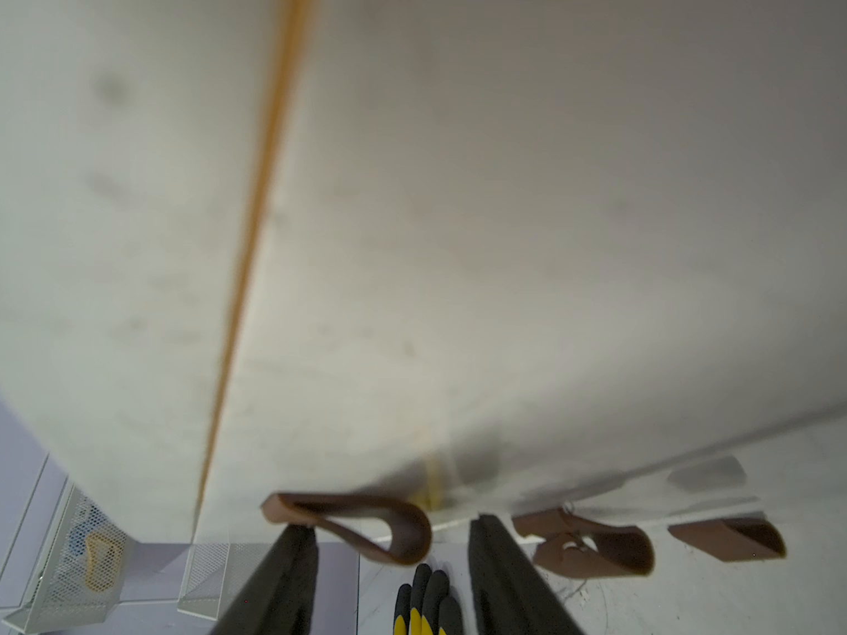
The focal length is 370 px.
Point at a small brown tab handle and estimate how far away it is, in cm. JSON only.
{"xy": [286, 508], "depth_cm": 8.8}
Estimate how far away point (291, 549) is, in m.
0.080
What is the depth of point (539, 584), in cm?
7.1
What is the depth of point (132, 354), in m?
0.047
